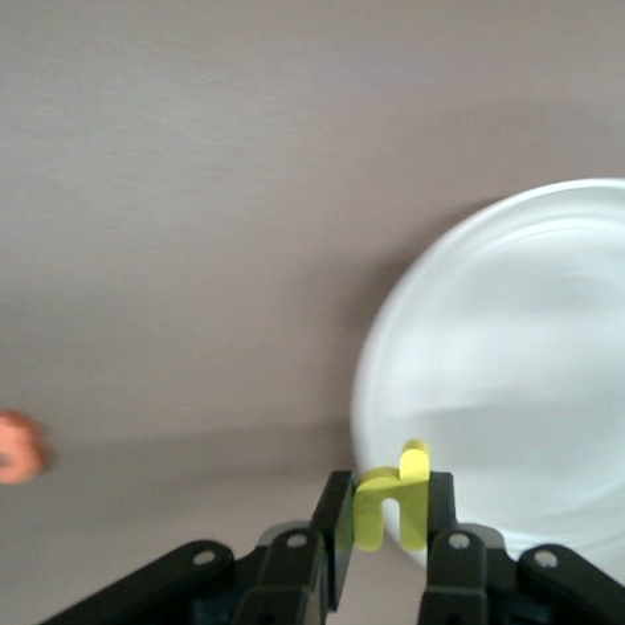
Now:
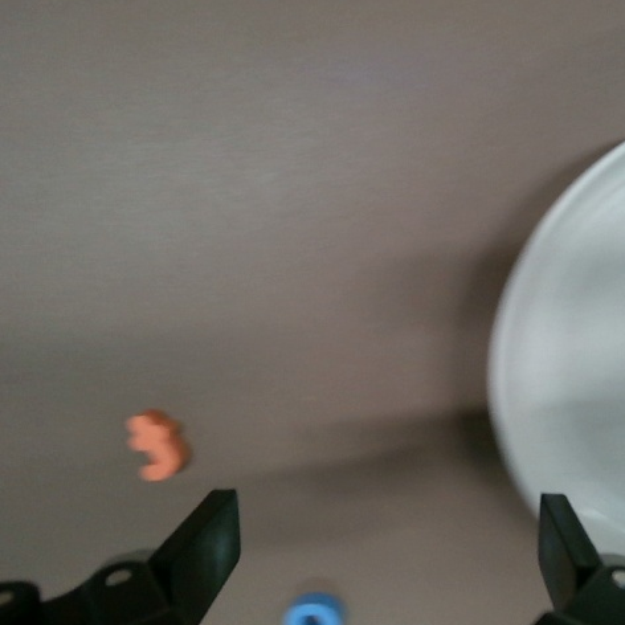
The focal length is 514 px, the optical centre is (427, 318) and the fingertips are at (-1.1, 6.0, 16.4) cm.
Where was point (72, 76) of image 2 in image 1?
out of view
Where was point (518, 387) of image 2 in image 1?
[388, 389]
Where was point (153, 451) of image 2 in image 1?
[9, 454]
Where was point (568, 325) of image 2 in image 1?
[445, 340]
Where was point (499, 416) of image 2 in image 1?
[363, 417]
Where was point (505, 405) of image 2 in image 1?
[371, 406]
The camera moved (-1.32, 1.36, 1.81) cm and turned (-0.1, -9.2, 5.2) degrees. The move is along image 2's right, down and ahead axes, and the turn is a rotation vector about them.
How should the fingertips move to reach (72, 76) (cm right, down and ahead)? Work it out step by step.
Match in image 1: out of view, so can't triangulate
Estimated depth ≈ 20.1 cm
Right of the camera ≈ -14.1 cm
Down from the camera ≈ -9.6 cm
Offset = (right, down, depth) - fingertips = (-14.1, -9.6, 20.1) - (-1.1, 6.0, 16.4) = (-13.0, -15.6, 3.7) cm
Between the fingers? no
